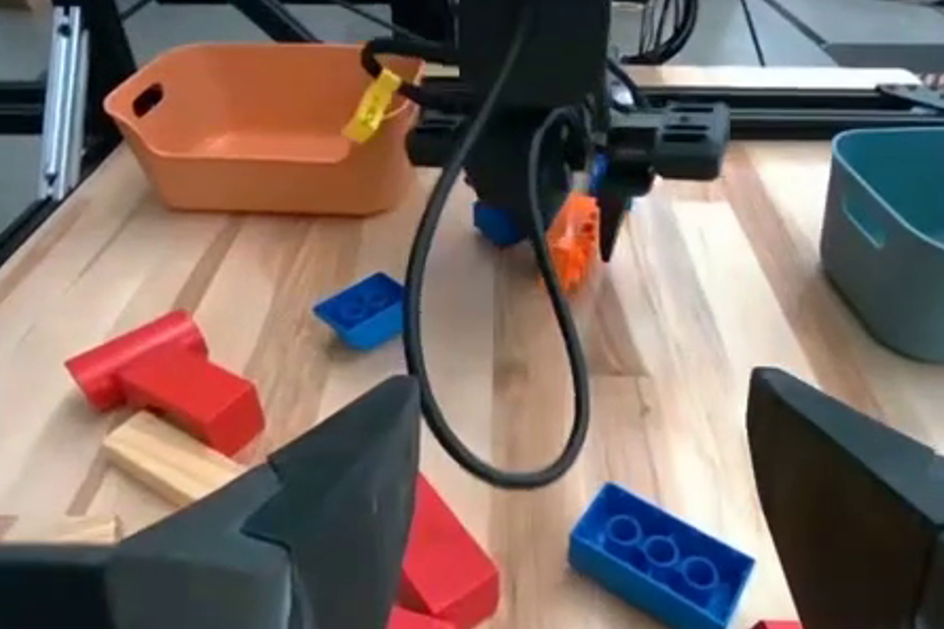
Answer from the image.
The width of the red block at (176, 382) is 3.1 centimetres.
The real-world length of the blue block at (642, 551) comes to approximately 6.4 centimetres.
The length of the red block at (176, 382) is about 6.9 centimetres.
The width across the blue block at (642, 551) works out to 3.7 centimetres.
